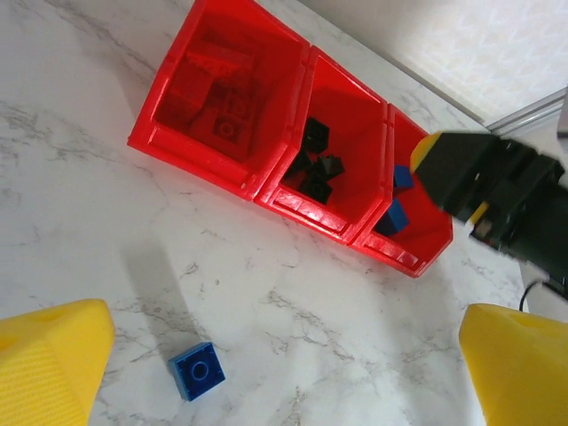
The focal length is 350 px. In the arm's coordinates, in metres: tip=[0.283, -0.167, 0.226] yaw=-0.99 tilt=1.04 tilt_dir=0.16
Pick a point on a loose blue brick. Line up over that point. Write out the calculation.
Loose blue brick: pixel (199, 370)
Spot straight below the gripper: (121, 337)
Error right in the image ≈ 0.057 m
Error up in the image ≈ -0.022 m
Image right, in the arm's axes = (cos(yaw), sin(yaw)) = (cos(-0.99), sin(-0.99)) = (0.549, -0.836)
Image up, in the arm's axes = (-sin(yaw), cos(yaw)) = (0.836, 0.549)
Move = error right × image right + error up × image up = 0.057 × (0.549, -0.836) + (-0.022) × (0.836, 0.549) = (0.013, -0.060) m
Target = tip + move = (0.283, -0.167) + (0.013, -0.060) = (0.296, -0.227) m
Length of the move = √(0.013² + (-0.060)²) = 0.061 m
Already lined up (within 0.02 m)? 0.061 ≥ 0.02, so no
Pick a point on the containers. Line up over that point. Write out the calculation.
Containers: pixel (267, 188)
Spot straight below the gripper: (121, 337)
Error right in the image ≈ 0.095 m
Error up in the image ≈ 0.134 m
Image right, in the arm's axes = (cos(yaw), sin(yaw)) = (cos(-0.99), sin(-0.99)) = (0.549, -0.836)
Image up, in the arm's axes = (-sin(yaw), cos(yaw)) = (0.836, 0.549)
Move = error right × image right + error up × image up = 0.095 × (0.549, -0.836) + 0.134 × (0.836, 0.549) = (0.164, -0.006) m
Target = tip + move = (0.283, -0.167) + (0.164, -0.006) = (0.447, -0.173) m
Length of the move = √(0.164² + (-0.006)²) = 0.164 m
Already lined up (within 0.02 m)? 0.164 ≥ 0.02, so no
